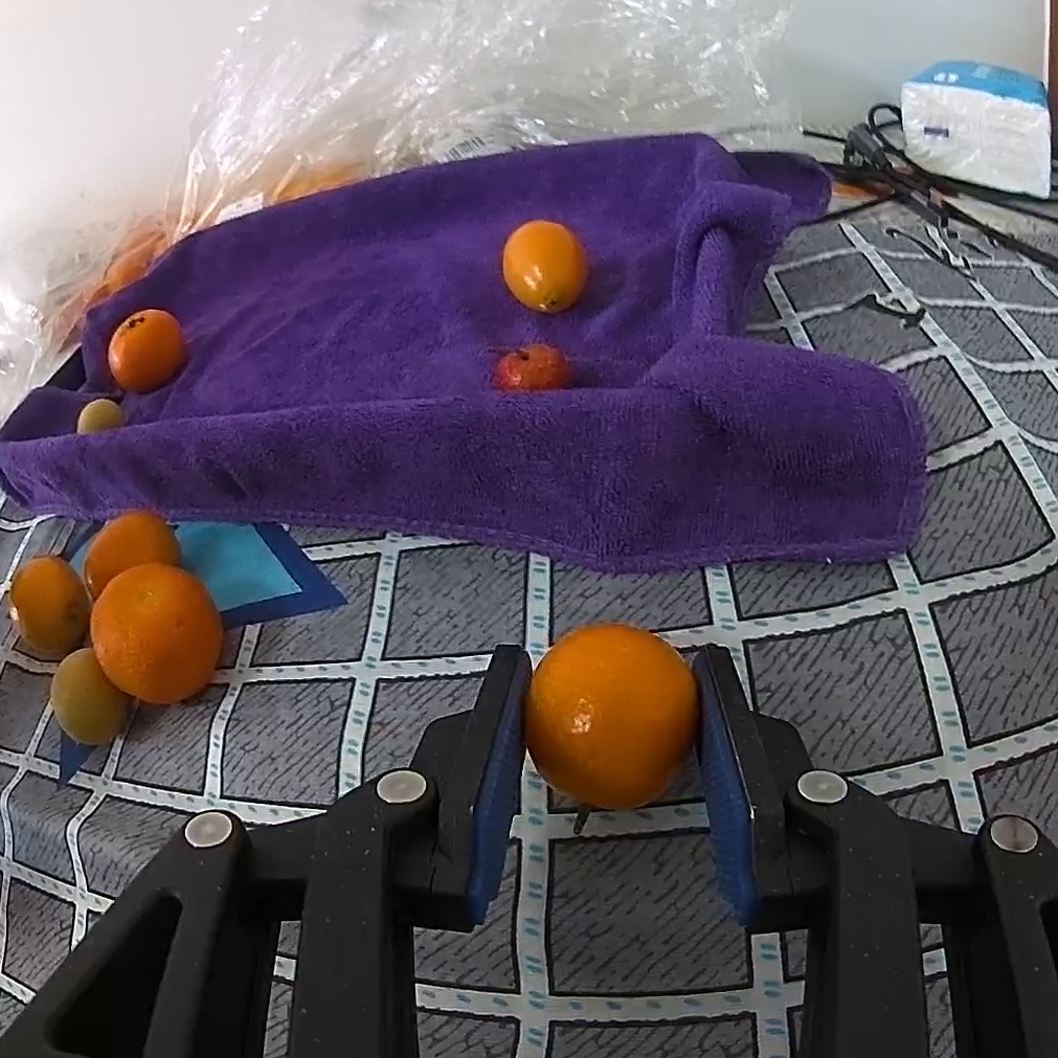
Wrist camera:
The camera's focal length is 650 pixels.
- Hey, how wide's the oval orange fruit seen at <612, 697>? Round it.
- 3 centimetres
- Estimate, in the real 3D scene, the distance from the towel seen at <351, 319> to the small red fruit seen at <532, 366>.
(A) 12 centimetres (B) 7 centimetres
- A
